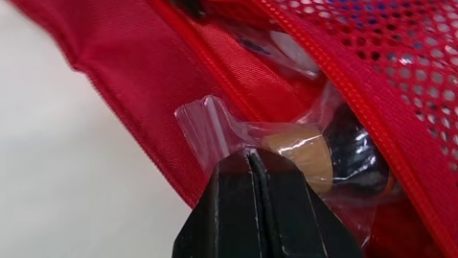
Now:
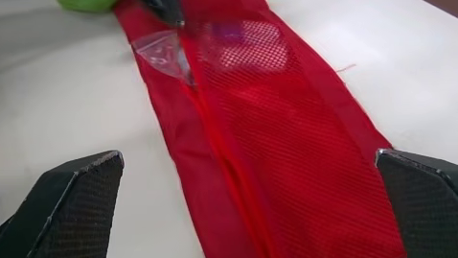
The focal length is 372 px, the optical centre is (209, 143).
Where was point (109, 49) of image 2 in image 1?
out of view
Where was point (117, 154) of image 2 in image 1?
on the gripper
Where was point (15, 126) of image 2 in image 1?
out of view
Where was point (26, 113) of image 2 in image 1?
out of view
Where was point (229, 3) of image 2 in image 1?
out of view
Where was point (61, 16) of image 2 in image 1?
out of view
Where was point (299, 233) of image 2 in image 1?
out of view
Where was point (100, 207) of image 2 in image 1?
on the gripper
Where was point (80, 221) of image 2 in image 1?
on the gripper
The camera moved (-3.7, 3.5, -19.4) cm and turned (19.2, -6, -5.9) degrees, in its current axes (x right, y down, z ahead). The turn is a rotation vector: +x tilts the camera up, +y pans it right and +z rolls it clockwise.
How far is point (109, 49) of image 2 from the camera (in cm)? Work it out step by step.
Match in image 1: out of view, so can't triangulate
Estimated depth ≈ 37.7 cm
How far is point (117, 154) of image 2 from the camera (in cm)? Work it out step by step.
Match in image 1: it moves with the camera, so can't triangulate
Estimated depth ≈ 10.0 cm
